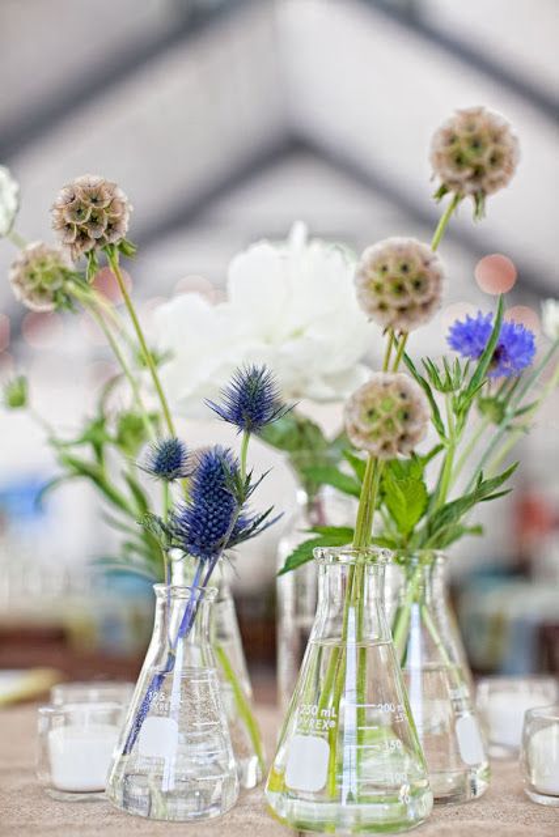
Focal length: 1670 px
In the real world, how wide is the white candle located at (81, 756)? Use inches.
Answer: 1.5 inches
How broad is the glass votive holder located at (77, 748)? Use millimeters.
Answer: 57 millimeters
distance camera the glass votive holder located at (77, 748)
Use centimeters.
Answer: 93.9 centimeters
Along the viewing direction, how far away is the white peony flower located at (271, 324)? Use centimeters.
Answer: 100.5 centimeters
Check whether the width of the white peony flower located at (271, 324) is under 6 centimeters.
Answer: no
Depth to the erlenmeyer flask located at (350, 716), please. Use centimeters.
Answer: 84.9 centimeters
